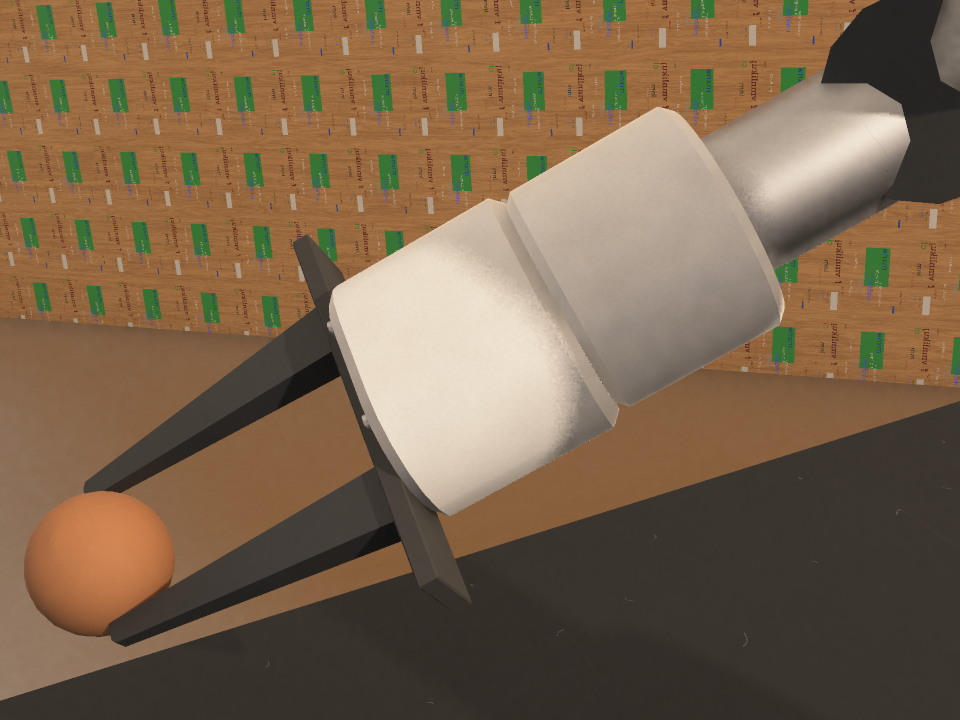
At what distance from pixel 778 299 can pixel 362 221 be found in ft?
9.21

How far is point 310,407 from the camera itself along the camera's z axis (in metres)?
2.77

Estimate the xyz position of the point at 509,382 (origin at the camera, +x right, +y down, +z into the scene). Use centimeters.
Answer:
(0.8, 0.6, 29.5)

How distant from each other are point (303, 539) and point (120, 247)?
3.24m

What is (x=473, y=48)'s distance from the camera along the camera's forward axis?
2.79 metres

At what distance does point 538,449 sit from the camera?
1.003 ft

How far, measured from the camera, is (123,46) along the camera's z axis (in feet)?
10.28

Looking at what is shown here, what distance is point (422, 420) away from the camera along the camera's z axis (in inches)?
11.74

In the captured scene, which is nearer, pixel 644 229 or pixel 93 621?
pixel 644 229

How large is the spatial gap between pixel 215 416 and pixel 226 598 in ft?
0.19

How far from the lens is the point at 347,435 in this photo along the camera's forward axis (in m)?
2.60

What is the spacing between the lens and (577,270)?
292 mm

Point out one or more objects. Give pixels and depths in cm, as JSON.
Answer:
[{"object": "ball", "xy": [97, 561], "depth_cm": 32.4}]

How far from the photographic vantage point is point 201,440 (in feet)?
1.15

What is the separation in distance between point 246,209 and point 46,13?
0.78 metres

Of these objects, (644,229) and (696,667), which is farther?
(696,667)

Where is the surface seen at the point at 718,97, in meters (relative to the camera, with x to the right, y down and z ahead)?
(0.543, -0.598, 2.627)

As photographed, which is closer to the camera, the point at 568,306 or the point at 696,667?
the point at 568,306
